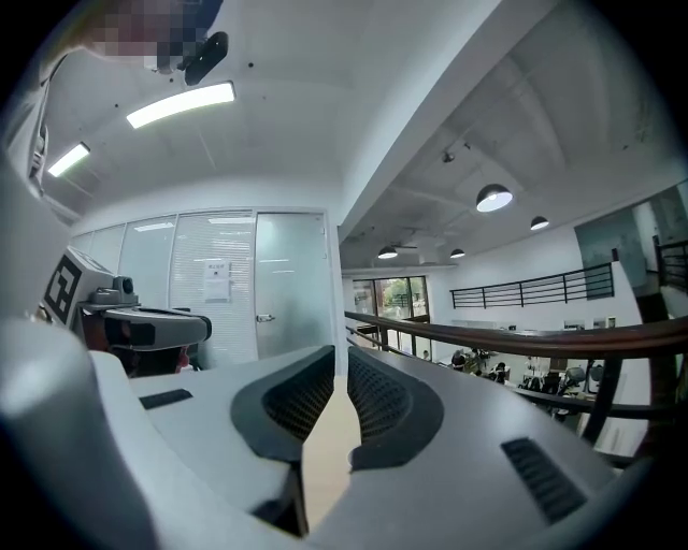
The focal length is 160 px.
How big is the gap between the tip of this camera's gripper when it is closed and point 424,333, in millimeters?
931

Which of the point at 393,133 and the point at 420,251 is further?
the point at 420,251

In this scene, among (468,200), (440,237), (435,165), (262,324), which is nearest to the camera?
(262,324)

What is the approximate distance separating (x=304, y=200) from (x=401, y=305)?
5.740 metres

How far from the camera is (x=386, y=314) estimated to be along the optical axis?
6137 millimetres

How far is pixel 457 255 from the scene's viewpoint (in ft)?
16.139

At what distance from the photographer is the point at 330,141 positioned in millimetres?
2190

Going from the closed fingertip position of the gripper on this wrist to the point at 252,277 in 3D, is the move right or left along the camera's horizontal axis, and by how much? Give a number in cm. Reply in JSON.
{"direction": "left", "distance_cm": 106.0}

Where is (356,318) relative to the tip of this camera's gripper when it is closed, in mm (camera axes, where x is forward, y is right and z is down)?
(1796, 176, 497)

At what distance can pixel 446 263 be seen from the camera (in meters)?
6.133

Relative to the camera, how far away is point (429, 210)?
13.629 ft

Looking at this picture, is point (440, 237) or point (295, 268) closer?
point (295, 268)

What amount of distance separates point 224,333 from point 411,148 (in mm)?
2525

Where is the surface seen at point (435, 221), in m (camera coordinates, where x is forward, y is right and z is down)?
(4.814, 3.106, -1.699)

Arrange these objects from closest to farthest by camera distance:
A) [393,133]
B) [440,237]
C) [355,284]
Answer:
1. [393,133]
2. [440,237]
3. [355,284]

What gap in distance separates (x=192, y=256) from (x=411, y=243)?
494.2cm

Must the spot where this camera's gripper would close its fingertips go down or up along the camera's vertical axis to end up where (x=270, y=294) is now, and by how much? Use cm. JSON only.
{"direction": "down", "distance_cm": 20.8}

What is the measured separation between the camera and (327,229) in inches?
82.88

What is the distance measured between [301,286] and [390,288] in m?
5.091

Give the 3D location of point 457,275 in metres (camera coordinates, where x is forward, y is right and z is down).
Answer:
(6.162, 4.984, 0.114)

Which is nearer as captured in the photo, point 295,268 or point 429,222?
point 295,268

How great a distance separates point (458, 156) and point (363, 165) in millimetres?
2504

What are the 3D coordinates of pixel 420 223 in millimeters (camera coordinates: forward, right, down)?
(4949, 2606, -1628)

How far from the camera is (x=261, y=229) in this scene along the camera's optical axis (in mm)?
1899

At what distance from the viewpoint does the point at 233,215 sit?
5.926 ft

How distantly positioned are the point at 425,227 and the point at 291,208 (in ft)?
15.785

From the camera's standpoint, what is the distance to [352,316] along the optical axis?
2009 mm
